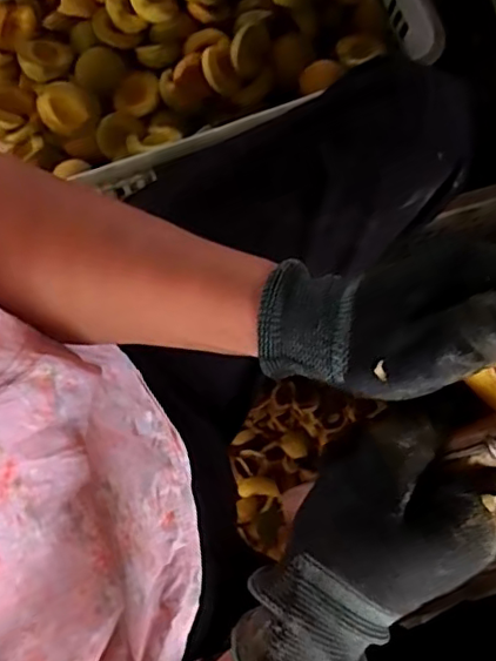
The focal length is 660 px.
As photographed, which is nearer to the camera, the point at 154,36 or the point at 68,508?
the point at 68,508

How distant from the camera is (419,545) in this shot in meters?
0.254

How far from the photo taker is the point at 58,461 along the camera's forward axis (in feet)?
0.985

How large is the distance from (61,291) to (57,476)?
8.6cm

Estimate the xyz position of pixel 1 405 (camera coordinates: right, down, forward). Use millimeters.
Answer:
(-98, 30, 262)

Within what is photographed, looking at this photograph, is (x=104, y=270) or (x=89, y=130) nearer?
(x=104, y=270)

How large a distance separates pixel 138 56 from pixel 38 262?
0.484m

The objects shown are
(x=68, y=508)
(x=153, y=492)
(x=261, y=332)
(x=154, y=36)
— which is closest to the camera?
(x=261, y=332)

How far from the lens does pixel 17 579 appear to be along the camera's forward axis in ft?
0.897

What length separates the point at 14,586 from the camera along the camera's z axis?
0.274 metres

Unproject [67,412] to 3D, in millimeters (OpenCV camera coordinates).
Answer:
(-87, 39, 317)

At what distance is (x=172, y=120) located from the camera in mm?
721

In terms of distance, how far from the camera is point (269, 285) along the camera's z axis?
288 mm

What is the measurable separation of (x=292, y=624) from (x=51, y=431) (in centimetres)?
13.0

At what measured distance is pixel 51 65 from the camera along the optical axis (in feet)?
2.432

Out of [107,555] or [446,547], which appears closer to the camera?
[446,547]

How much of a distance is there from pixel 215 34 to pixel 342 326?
54.4cm

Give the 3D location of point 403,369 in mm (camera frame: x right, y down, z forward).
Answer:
(60, 14, 256)

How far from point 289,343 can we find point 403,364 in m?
0.052

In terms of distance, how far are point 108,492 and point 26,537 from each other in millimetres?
89

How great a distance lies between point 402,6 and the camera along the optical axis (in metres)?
0.714

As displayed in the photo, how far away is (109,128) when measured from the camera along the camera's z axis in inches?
28.60

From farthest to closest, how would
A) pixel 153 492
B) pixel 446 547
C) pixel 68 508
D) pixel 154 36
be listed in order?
pixel 154 36
pixel 153 492
pixel 68 508
pixel 446 547
